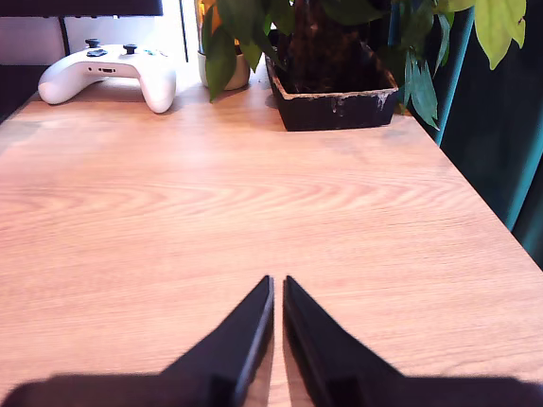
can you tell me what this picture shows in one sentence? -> a wooden table seen from behind a dark two-fingered gripper, with a game controller and potted greenery at the far end.
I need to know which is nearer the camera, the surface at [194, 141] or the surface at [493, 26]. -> The surface at [493, 26]
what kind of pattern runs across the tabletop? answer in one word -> woodgrain
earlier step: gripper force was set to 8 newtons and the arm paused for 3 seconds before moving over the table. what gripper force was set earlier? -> 8 newtons
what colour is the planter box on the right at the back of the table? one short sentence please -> the planter box is black.
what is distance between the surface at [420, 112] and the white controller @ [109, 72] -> 36.3 centimetres
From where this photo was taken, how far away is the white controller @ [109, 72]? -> 49.8 centimetres
